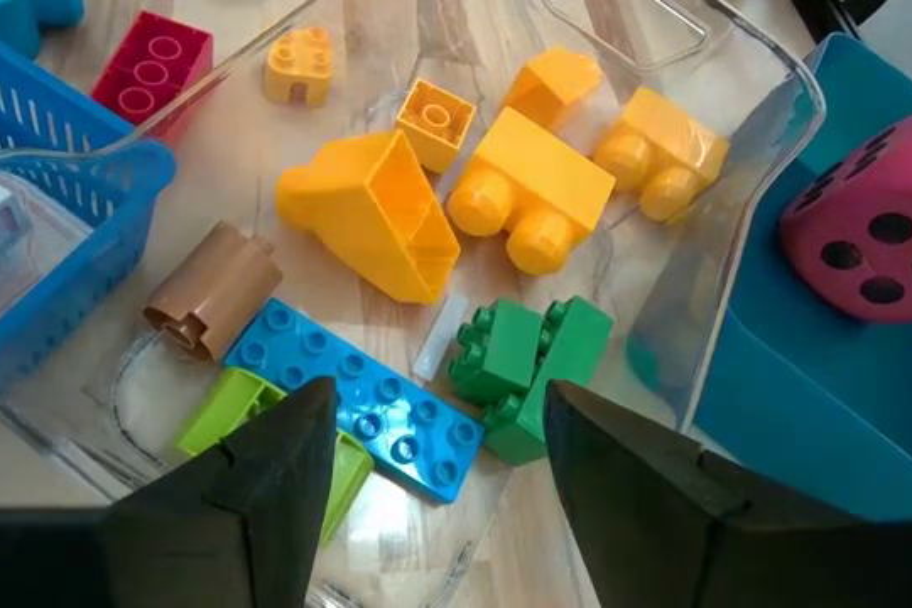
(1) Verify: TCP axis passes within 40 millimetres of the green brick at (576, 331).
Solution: nope
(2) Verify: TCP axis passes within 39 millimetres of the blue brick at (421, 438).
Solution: nope
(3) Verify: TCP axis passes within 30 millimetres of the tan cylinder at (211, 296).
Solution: nope
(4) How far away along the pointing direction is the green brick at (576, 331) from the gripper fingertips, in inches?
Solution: The green brick at (576, 331) lies ahead of the gripper tips, along the gripper axis, by 4.0 inches.
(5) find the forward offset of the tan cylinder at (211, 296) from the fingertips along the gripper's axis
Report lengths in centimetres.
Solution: The forward offset of the tan cylinder at (211, 296) from the gripper's fingertips along the gripper's axis is 7.7 centimetres.
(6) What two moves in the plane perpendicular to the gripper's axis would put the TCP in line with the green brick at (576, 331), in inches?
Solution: To line the gripper up with the green brick at (576, 331) in its own frame, it should move 2.4 inches right and 1.1 inches down.
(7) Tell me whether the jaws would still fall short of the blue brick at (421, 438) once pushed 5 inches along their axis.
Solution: nope
